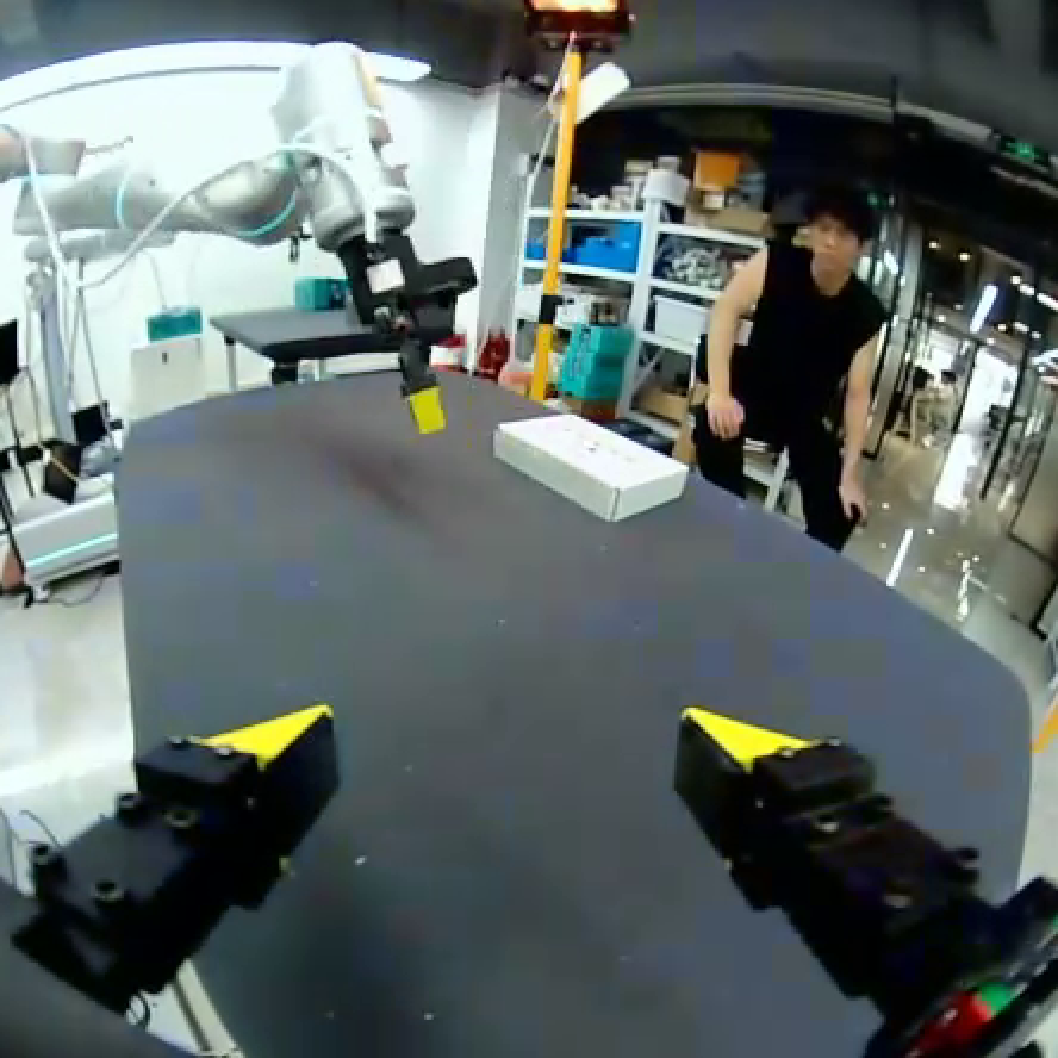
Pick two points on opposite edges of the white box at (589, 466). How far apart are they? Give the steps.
True size ≈ 22.8 cm
Endpoints: (501, 426), (668, 502)
Size in the image = √((668 − 501)² + (502 − 426)²) = 183 px
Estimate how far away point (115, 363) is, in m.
2.222
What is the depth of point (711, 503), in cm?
60.2
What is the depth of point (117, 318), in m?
2.108
